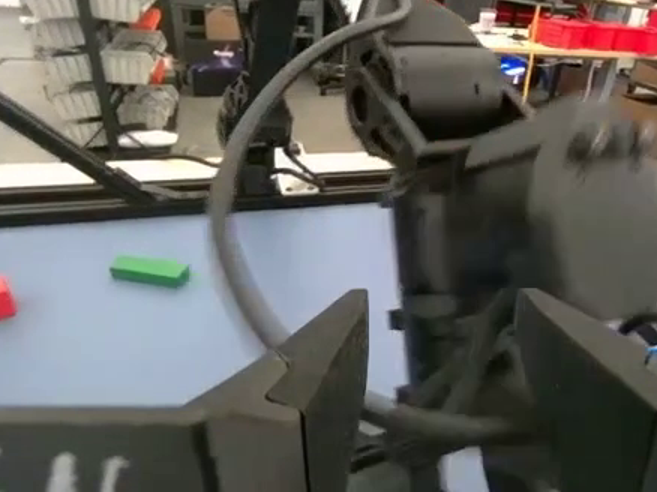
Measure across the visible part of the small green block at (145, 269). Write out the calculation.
True size ≈ 7.8 cm
Endpoints: (112, 265), (187, 276)
Apparent size = √((187 − 112)² + (276 − 265)²) = 76 px
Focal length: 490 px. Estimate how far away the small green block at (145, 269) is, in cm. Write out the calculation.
Depth = focal length × true size / apparent size = 490 × 7.8 / 76 = 50.3 cm
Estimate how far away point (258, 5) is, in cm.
44.0
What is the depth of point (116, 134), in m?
2.458
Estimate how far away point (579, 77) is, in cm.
384.1
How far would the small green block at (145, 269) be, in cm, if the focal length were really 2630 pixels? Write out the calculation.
Depth = focal length × true size / apparent size = 2630 × 7.8 / 76 = 269.9 cm
